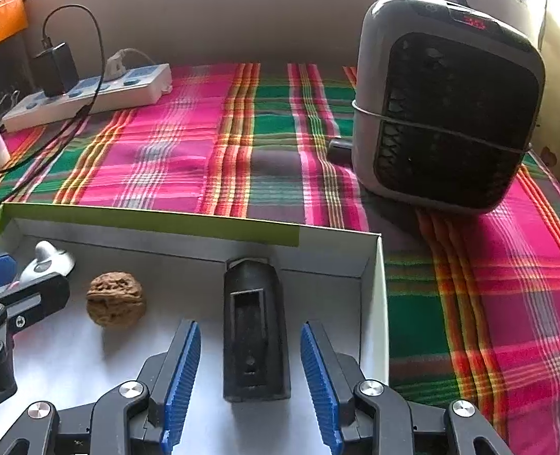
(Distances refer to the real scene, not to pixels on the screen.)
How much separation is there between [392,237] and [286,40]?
0.386 meters

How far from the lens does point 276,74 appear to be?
36.7 centimetres

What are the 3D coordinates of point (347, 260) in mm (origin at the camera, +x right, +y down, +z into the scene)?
(33, 16, 153)

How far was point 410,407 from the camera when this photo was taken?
7.3cm

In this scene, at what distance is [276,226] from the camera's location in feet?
0.472

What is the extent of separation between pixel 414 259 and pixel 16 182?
0.346 metres

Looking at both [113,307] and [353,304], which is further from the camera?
[353,304]

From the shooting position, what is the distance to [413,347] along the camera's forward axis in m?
0.139

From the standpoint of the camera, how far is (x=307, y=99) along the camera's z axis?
0.316 metres

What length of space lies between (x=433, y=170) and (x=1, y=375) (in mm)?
223

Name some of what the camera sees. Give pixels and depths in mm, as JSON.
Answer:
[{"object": "black block", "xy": [256, 331], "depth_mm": 122}, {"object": "fan heater", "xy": [448, 104], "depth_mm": 144}]

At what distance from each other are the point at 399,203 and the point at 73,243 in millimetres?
218

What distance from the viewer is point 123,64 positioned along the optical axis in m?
0.341

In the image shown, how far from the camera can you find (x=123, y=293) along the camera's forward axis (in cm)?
13.0

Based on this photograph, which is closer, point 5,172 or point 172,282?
point 172,282

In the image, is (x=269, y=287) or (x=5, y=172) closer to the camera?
(x=269, y=287)

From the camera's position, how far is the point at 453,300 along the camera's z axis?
0.512 feet

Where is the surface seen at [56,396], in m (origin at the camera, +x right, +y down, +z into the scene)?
(-0.109, 0.083, 0.112)
